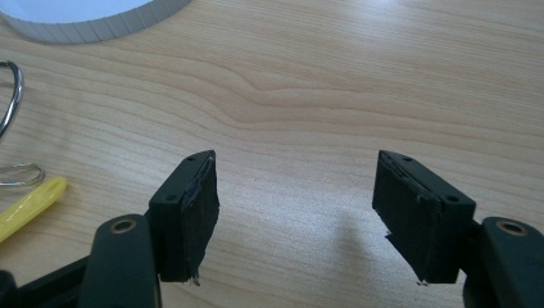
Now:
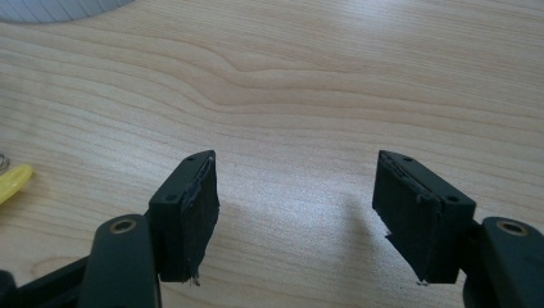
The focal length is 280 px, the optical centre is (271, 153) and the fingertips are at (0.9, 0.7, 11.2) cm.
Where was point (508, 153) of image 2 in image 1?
[517, 170]
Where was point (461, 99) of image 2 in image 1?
[470, 118]
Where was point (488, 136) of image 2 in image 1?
[497, 154]
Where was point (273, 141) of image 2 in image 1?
[291, 157]
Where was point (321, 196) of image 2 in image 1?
[337, 210]
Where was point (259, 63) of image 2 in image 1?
[277, 82]
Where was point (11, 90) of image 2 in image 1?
[46, 106]
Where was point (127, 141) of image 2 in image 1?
[153, 156]
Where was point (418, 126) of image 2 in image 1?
[429, 143]
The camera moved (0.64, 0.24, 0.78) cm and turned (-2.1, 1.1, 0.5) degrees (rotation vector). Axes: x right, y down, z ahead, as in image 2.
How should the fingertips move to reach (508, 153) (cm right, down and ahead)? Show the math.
Same point in image 1: (517, 170)
Lens distortion: small
With the camera's turn undone = (517, 170) rotated by (2.1, -1.1, -0.5) degrees = (507, 157)
Disparity in y = 157 - 153 = 4 px, too small to triangulate
Depth ≈ 12.9 cm
Right of the camera ≈ 11.1 cm
Down from the camera ≈ 0.0 cm
Offset = (right, down, depth) - fingertips = (11.1, 0.0, 12.9) - (0.9, 0.7, 11.2) = (10.2, -0.7, 1.7) cm
Between the fingers? no
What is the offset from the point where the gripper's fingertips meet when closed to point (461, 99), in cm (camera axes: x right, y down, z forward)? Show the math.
Same point in image 1: (470, 118)
Lens distortion: small
With the camera's turn undone = (470, 118) rotated by (2.1, -1.1, -0.5) degrees = (463, 106)
Disparity in y = 106 - 99 = 7 px, too small to triangulate
Depth ≈ 14.3 cm
Right of the camera = (x - centre x) * depth / focal length = (461 - 271) * 14.3 / 280 = 9.7 cm
Down from the camera = (y - centre y) * depth / focal length = (99 - 153) * 14.3 / 280 = -2.8 cm
Offset = (right, down, depth) - fingertips = (9.7, -2.8, 14.3) - (0.9, 0.7, 11.2) = (8.8, -3.5, 3.1) cm
Between the fingers? no
